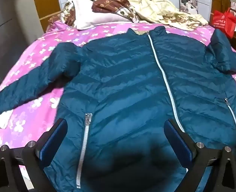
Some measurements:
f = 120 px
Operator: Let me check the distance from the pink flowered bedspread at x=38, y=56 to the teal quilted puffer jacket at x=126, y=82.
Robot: 51.1 centimeters
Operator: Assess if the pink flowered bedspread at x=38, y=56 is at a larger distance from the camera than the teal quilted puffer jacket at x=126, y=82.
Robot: yes
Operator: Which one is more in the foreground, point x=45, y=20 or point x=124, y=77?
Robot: point x=124, y=77
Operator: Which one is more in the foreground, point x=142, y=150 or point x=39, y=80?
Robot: point x=142, y=150
